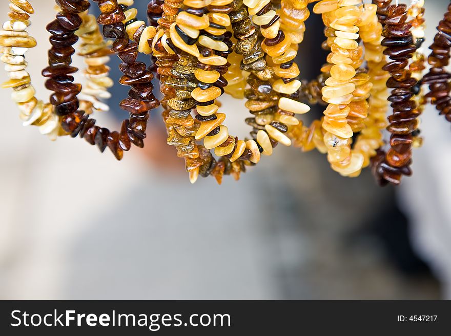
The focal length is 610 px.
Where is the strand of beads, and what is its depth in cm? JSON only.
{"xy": [397, 97], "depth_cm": 18.6}
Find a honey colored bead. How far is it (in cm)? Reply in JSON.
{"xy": [337, 90], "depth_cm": 18.0}
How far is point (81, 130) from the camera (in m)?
0.195
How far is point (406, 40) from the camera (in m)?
0.177
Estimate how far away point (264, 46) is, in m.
0.178
